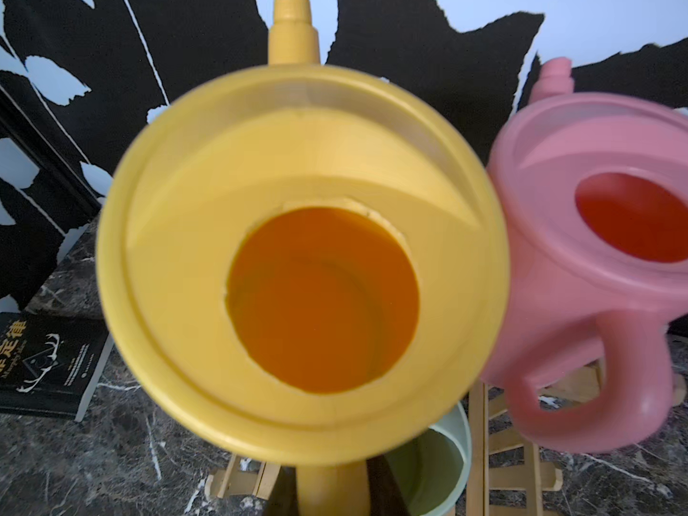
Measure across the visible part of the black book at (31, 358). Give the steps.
Real size: about 15.2 cm
Edges: (25, 414), (36, 315)
Apparent size = sqrt((36 - 25)^2 + (414 - 315)^2) = 100 px
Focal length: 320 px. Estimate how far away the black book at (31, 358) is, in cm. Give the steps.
Distance = focal length * real size / apparent size = 320 * 15.2 / 100 = 48.6 cm
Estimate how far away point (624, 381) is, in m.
0.107
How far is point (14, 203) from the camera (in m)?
0.554
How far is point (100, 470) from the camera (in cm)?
43.9
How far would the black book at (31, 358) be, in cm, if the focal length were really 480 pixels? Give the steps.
Distance = focal length * real size / apparent size = 480 * 15.2 / 100 = 73.0 cm
